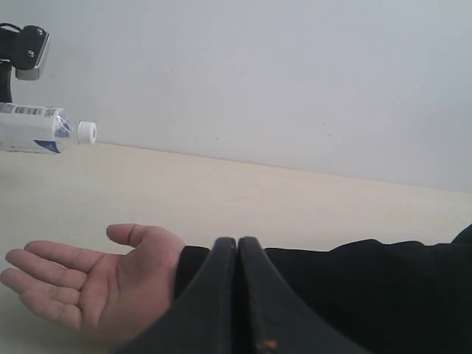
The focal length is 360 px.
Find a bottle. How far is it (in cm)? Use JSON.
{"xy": [30, 129], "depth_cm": 35.2}
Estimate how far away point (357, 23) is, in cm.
58.7
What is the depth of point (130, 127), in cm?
72.1
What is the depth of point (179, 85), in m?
0.670
